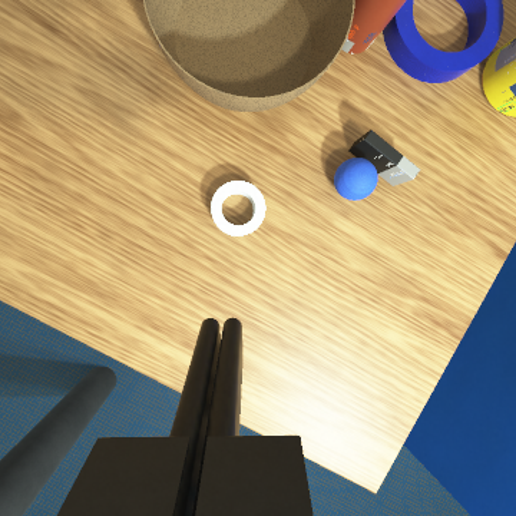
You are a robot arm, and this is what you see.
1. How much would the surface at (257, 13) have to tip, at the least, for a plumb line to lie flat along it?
90°
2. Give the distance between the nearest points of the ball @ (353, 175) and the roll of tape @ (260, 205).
70 mm
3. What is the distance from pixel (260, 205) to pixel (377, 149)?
117 mm
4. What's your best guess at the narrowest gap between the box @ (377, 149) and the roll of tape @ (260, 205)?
102 mm
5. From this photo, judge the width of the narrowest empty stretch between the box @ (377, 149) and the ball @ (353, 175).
7 mm
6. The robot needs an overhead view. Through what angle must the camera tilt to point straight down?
8°
